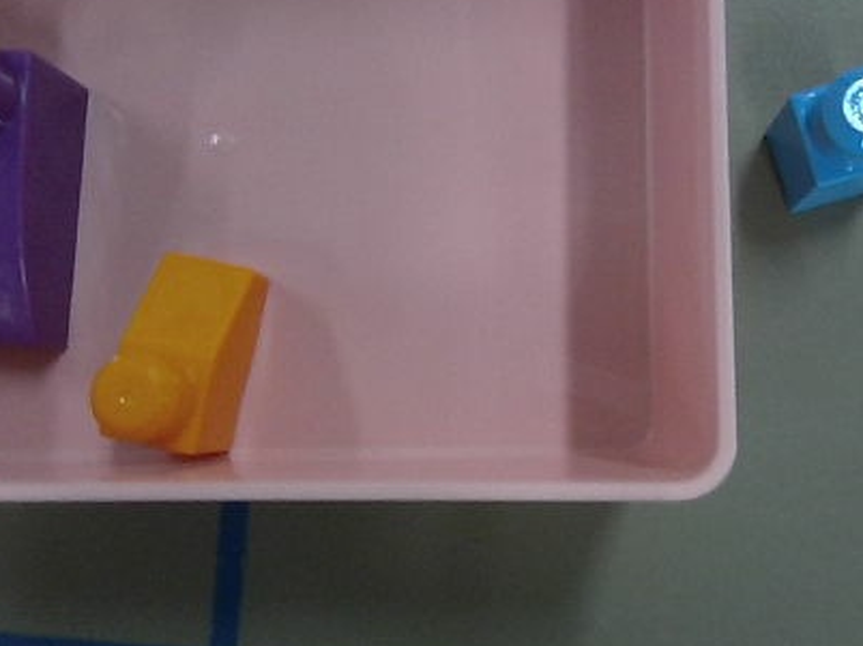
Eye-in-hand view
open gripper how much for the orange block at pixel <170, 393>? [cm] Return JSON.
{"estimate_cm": 4.2}
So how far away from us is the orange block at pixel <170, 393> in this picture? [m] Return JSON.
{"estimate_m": 0.295}
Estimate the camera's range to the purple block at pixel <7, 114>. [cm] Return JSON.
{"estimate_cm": 31.3}
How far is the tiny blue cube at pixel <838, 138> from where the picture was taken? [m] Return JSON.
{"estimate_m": 0.298}
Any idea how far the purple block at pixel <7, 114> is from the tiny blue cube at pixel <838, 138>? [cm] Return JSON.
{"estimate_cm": 25.8}
